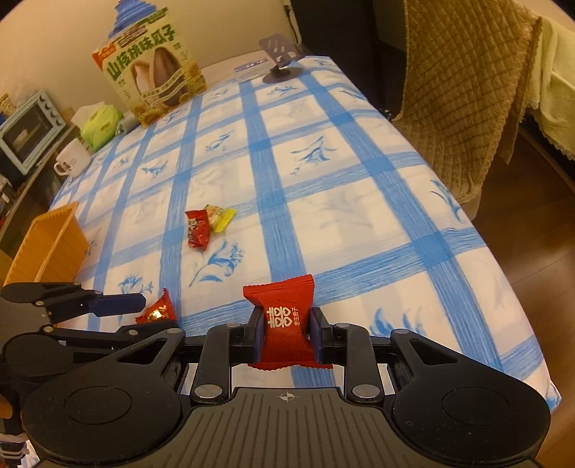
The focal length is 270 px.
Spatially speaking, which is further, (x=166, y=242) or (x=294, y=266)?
(x=166, y=242)

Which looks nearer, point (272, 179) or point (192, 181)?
point (272, 179)

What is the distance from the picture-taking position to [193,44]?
90.1 centimetres

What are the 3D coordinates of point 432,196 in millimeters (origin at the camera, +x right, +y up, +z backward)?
(135, 49, -222)

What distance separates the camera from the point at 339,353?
0.092 metres

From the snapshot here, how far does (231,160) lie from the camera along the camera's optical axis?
1.092 ft

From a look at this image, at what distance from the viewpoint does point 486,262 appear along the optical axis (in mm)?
175

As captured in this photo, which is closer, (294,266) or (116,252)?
(294,266)

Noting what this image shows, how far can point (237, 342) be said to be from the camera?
92 millimetres

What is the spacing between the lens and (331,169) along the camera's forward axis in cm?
27.5

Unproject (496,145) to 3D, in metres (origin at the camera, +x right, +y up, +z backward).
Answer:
(0.511, 0.252, -0.474)

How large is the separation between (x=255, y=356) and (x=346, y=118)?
325mm

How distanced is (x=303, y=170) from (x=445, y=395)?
0.869 ft

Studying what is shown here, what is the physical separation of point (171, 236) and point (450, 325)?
0.928 ft

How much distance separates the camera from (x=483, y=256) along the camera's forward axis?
0.584ft

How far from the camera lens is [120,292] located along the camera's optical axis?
25.8 cm

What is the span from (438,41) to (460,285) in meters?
0.700

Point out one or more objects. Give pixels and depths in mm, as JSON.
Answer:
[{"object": "green tissue pack", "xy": [99, 124], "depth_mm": 562}, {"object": "white mug", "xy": [74, 158], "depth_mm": 500}, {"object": "sunflower seed box", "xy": [155, 68], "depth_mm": 445}, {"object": "gold-printed candy", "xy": [160, 308], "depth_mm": 208}]
